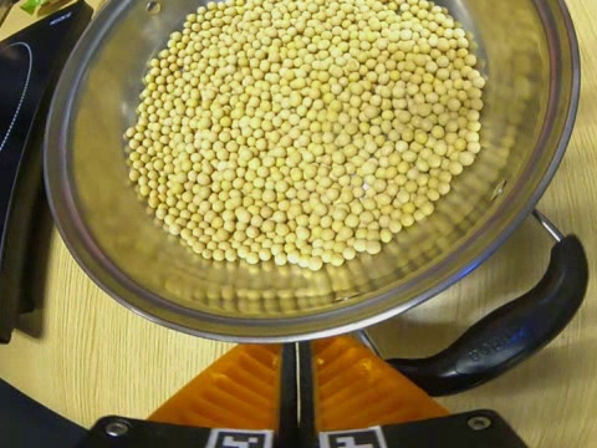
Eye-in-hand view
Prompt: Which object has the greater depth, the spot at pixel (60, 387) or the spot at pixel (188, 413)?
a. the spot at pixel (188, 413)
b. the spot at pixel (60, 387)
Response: b. the spot at pixel (60, 387)

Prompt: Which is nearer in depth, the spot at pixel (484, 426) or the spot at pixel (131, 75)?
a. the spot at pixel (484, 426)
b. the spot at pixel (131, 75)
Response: a. the spot at pixel (484, 426)

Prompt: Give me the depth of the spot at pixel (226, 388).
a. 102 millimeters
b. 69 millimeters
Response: a. 102 millimeters

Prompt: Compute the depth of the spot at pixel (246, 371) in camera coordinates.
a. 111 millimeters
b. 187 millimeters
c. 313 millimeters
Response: a. 111 millimeters

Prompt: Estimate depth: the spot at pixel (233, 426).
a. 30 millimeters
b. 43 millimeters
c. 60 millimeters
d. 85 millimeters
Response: d. 85 millimeters

